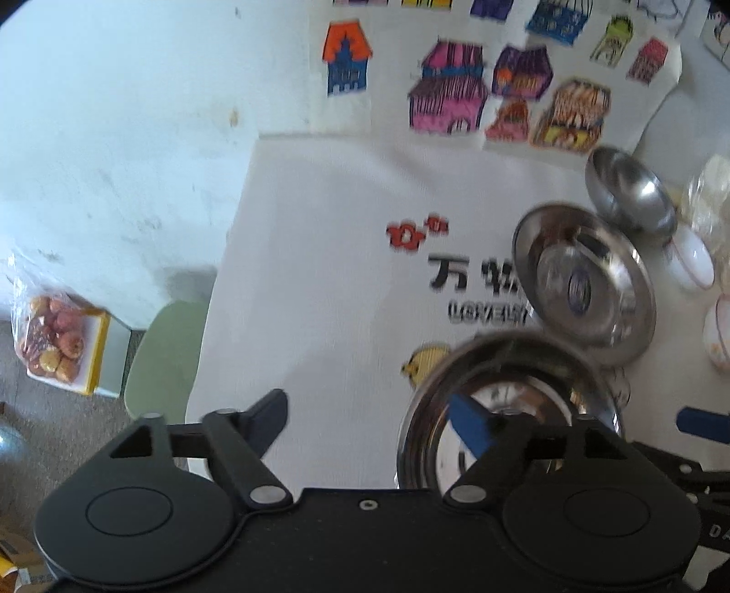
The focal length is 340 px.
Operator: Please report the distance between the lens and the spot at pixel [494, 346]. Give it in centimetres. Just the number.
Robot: 19.6
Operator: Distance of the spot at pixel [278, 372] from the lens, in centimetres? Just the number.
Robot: 22.1
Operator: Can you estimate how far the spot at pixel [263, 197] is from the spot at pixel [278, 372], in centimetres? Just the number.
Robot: 16.0
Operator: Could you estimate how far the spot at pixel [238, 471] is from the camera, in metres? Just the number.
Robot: 0.065
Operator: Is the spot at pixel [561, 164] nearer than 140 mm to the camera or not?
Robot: no
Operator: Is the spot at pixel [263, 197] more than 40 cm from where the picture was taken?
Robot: no
